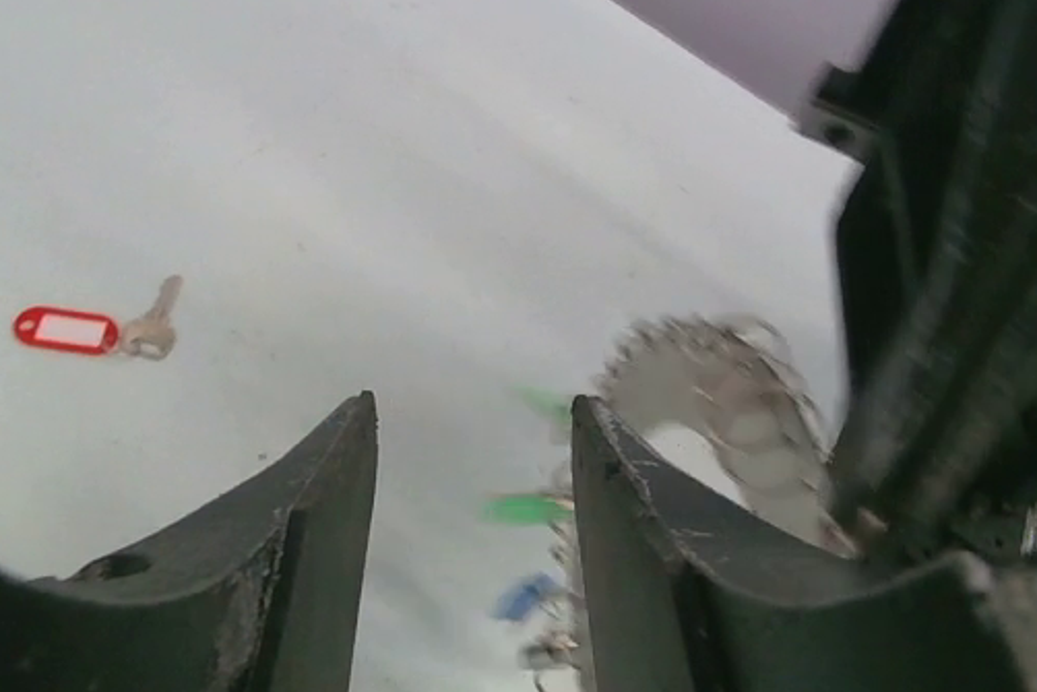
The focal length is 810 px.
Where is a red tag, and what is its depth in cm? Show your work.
Pixel: (67, 331)
Edges: (15, 322), (119, 338)
Size in the image = √((119 − 15)² + (338 − 322)²) = 105 px
True size ≈ 5.1 cm
Depth = focal length × true size / size in the image = 810 × 5.1 / 105 = 39.3 cm
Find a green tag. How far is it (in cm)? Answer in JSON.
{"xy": [511, 509], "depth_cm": 41.5}
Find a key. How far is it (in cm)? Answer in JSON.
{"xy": [145, 337], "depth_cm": 41.3}
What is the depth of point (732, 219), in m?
0.59
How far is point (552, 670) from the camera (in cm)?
37.4
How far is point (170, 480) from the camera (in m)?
0.38
